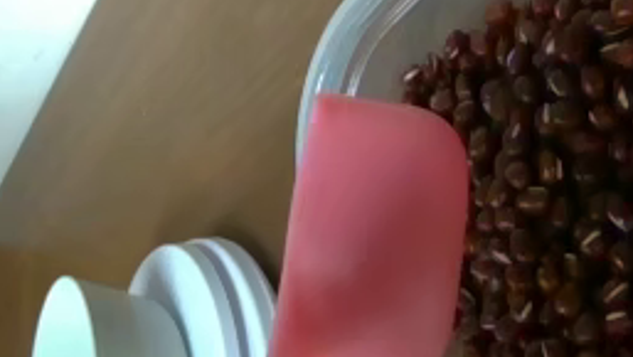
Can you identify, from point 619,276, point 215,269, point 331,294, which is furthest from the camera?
point 215,269

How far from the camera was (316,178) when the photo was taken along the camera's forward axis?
11.2 cm

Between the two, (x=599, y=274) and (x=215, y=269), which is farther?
(x=215, y=269)

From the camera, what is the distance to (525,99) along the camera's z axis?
181mm

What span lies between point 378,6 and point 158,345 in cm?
20.4

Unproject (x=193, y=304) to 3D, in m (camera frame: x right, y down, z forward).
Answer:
(-0.055, 0.055, 0.353)

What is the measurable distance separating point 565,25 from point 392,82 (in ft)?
0.164

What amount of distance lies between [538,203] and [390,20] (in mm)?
58

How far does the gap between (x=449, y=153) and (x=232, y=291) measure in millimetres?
245

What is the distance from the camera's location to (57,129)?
77.4cm

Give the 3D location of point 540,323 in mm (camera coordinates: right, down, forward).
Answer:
(47, 31, 172)

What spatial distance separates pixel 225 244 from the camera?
0.380 metres

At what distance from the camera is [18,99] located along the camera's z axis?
0.830 m

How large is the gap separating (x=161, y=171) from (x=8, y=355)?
47.8 centimetres

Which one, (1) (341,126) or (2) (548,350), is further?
(2) (548,350)

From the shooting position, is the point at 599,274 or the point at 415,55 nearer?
the point at 599,274

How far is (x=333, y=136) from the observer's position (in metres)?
0.115

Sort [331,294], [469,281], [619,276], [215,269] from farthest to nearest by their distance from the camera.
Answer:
[215,269] > [469,281] > [619,276] > [331,294]

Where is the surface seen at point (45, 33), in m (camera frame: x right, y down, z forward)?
(-0.252, -0.135, 0.728)

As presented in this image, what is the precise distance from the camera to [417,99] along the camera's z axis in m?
0.210

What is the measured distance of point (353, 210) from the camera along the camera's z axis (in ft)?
0.360

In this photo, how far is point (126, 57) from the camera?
1.958ft

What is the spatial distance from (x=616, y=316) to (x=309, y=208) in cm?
7.8
